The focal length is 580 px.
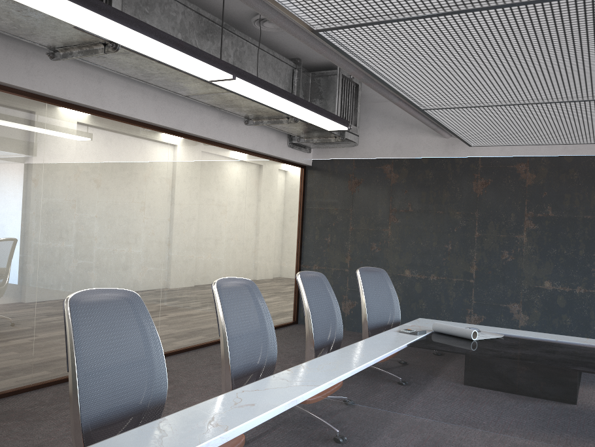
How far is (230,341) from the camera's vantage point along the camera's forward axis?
2932mm

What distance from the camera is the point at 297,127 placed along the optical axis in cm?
696

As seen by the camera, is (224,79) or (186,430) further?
(224,79)

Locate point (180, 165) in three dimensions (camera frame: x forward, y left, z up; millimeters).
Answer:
(6352, 1290, 632)

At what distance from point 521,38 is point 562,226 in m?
5.36

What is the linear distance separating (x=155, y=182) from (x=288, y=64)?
1.89 m

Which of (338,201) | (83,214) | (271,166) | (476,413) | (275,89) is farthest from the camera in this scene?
(338,201)

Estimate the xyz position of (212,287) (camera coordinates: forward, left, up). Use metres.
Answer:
(3.02, 0.44, -0.33)

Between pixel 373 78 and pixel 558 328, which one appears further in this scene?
pixel 558 328

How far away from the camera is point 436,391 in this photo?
2650 mm

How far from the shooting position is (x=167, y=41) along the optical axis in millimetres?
3333

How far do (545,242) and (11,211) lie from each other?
607 cm

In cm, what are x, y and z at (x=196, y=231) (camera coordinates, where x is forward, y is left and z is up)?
(666, 116, -9)

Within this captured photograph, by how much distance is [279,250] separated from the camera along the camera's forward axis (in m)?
8.38

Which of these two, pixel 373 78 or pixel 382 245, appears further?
pixel 382 245

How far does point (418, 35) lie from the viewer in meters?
2.52

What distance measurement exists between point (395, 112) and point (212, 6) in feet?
12.9

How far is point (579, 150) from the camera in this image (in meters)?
7.21

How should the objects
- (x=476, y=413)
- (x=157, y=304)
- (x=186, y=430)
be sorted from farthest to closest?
(x=157, y=304) > (x=476, y=413) > (x=186, y=430)

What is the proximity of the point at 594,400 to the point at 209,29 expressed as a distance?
13.1 ft

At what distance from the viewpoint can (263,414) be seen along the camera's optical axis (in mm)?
2180

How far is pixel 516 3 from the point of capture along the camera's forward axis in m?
2.08

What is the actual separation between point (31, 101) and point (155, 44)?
6.46 ft
